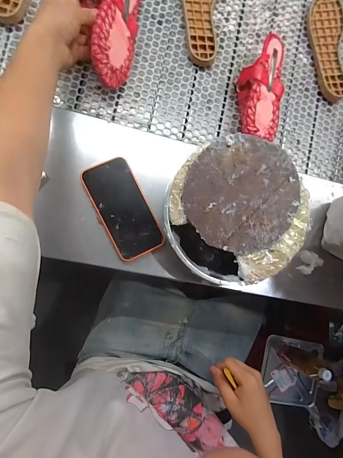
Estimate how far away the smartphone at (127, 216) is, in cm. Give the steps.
Edge pixels: (100, 163), (146, 254)
Real size across the line of sight ≈ 17.0 cm
Size in pixels = √((146 − 100)² + (254 − 163)²) = 102 px
Focal length ≈ 250 px
Distance = focal length × real size ÷ size in pixels = 250 × 17.0 ÷ 102 = 41.7 cm
